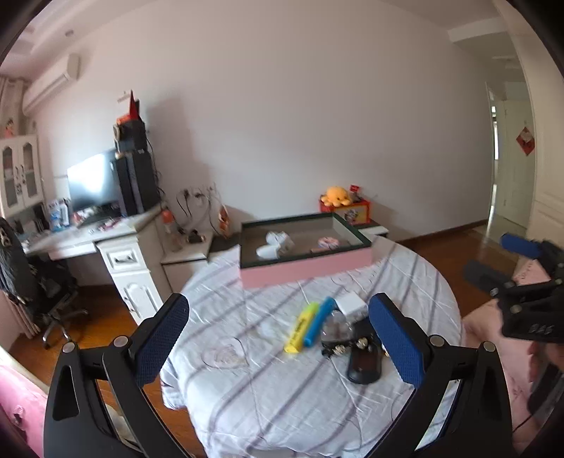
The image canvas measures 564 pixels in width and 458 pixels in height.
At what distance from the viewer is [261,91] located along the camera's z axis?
1258 millimetres

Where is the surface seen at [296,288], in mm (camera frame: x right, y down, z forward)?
(38, 109, 409)

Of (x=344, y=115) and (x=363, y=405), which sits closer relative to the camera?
(x=363, y=405)

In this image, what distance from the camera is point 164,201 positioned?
1.379 m

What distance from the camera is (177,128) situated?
125.2 centimetres

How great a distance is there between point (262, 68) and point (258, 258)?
4.594ft

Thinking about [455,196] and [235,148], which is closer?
[235,148]

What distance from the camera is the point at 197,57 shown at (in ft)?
3.570

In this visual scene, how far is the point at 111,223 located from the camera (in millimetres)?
993

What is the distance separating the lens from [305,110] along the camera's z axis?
4.404ft

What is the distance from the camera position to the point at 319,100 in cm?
132.8

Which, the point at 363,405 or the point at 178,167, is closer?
the point at 363,405

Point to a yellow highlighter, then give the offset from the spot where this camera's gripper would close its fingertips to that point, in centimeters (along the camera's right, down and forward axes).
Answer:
[300,327], offset (3.4, 10.4, 16.2)

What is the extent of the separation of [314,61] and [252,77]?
48.3 centimetres

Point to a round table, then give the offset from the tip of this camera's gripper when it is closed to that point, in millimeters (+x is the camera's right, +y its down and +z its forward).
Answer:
(282, 404), offset (6, 164, 61)

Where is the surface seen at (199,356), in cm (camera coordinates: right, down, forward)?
(-11.3, 18.1, 26.5)

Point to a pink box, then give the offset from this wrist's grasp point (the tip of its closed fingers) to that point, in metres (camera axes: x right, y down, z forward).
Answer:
[306,269], offset (0.060, 0.040, 0.296)

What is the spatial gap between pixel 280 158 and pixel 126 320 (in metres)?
1.638

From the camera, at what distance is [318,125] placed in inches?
54.91

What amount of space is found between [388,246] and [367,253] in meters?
0.122

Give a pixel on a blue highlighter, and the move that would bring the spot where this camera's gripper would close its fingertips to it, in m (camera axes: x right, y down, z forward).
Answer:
[319,322], offset (0.062, 0.099, 0.166)
